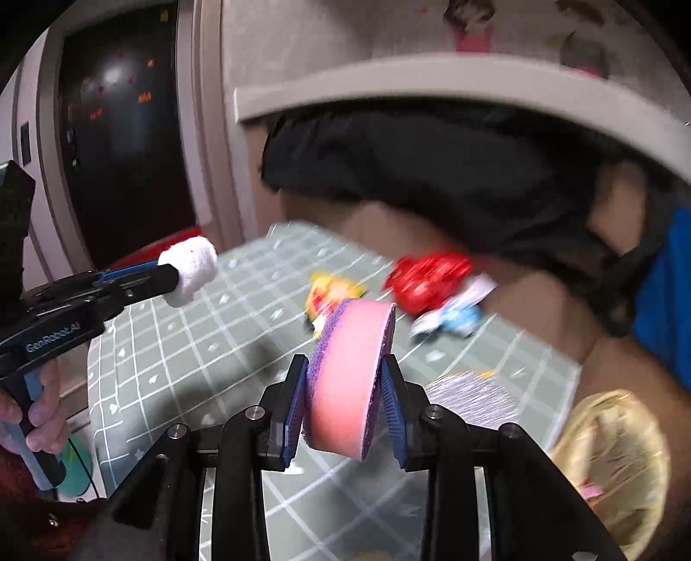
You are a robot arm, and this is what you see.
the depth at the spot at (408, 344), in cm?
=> 30.8
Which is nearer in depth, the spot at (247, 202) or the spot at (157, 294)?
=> spot at (157, 294)
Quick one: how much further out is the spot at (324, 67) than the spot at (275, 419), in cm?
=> 63.3
